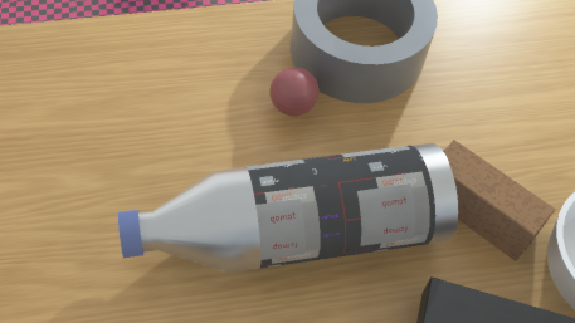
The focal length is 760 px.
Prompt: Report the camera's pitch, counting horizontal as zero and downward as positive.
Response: 57°

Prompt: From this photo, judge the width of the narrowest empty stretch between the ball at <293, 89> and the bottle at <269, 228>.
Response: 2.3 inches

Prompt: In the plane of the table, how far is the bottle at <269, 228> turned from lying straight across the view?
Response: 11°

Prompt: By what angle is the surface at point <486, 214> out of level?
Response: 90°

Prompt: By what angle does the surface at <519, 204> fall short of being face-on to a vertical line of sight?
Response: 0°

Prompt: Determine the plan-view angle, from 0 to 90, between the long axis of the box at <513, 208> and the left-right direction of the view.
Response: 41°

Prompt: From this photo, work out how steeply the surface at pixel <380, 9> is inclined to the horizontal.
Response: 90°

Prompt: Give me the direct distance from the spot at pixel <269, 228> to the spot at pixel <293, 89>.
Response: 5.2 inches

